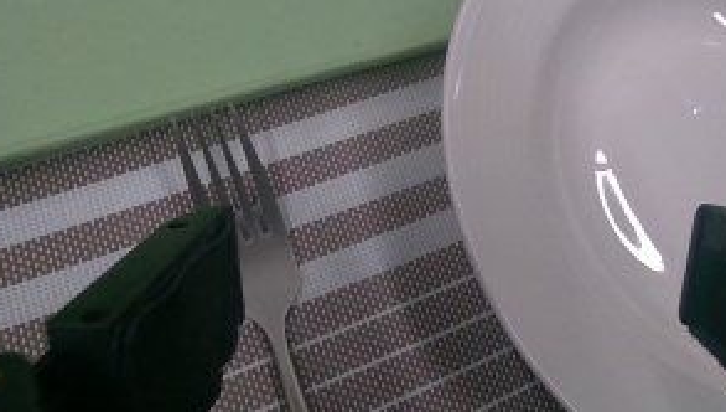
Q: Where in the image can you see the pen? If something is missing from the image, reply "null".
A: null
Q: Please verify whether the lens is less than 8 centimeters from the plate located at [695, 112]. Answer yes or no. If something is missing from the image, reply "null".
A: no
